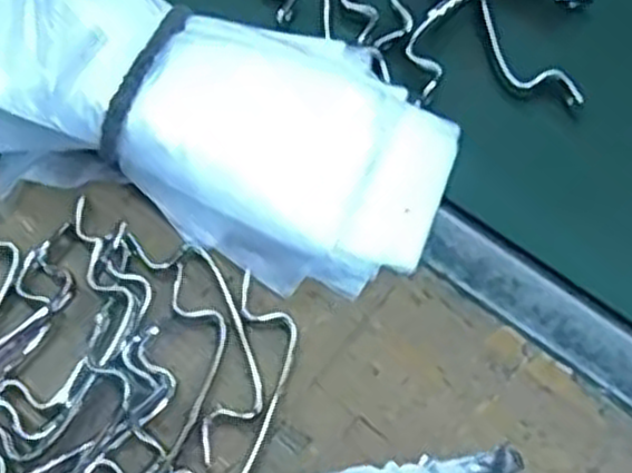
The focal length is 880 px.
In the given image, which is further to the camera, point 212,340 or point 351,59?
point 351,59

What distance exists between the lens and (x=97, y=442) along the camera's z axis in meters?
0.412

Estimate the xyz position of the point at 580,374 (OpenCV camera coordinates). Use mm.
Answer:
(131, 69, 445)

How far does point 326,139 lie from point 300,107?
22mm

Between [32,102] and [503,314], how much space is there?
26.6 cm

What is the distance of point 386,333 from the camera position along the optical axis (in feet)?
1.496

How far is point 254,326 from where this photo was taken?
451 millimetres

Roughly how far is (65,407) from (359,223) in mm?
176

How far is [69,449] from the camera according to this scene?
16.34 inches

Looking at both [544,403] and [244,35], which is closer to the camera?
[544,403]

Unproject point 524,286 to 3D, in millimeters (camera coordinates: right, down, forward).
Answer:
(107, 26, 463)

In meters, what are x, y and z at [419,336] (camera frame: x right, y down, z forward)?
(0.053, 0.052, 0.455)

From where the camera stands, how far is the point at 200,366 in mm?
441

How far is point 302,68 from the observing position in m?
0.481

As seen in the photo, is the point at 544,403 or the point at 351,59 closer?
the point at 544,403

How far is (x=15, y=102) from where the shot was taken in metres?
0.449

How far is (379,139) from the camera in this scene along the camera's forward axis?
0.469 m

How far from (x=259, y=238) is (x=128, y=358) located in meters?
0.091

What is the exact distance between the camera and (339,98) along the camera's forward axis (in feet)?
1.555

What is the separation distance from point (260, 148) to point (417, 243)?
0.097 meters

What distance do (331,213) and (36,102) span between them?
0.162 metres
